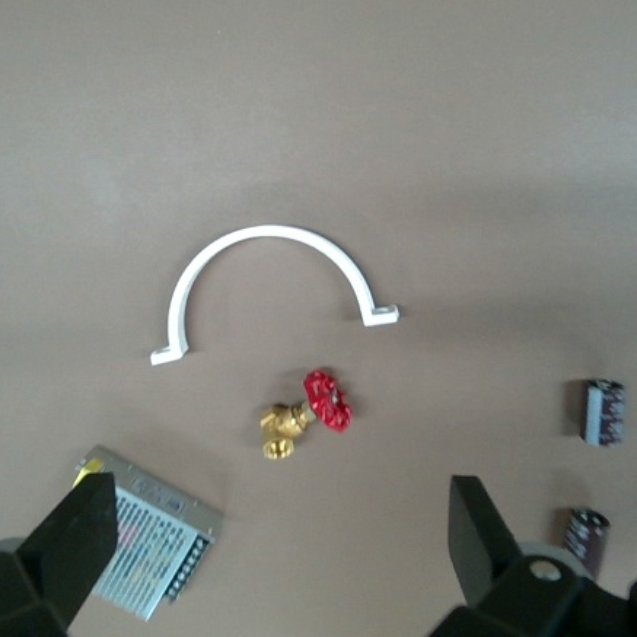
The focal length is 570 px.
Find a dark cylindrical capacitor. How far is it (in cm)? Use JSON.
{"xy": [602, 411], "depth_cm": 43.6}
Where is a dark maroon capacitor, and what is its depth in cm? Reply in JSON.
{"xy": [586, 531], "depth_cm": 45.7}
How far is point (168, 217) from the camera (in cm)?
45.3
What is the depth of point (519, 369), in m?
0.462
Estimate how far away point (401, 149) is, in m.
0.435
